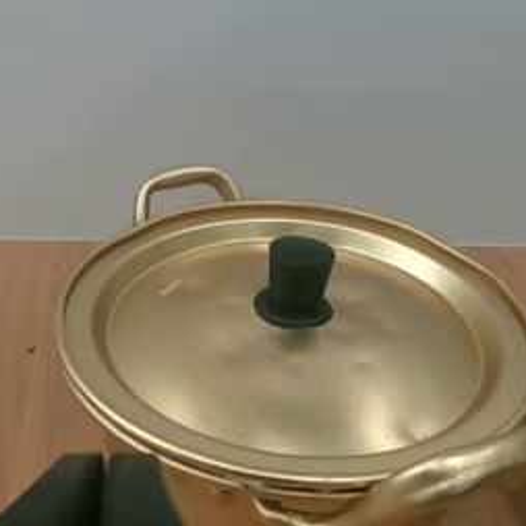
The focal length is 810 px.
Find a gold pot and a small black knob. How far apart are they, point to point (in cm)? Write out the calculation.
Gold pot: pixel (328, 377), depth ≈ 26.0 cm
Small black knob: pixel (295, 301), depth ≈ 27.7 cm
Offset in the image plane ≈ 2.6 cm
Depth offset = 27.7 - 26.0 = 1.7 cm
Straight-line distance = √(offset in the image plane² + depth offset²) = √(2.6² + 1.7²) = 3.1 cm
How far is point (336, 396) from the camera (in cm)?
25.4
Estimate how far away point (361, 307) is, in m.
0.29
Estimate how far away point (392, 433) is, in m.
0.24
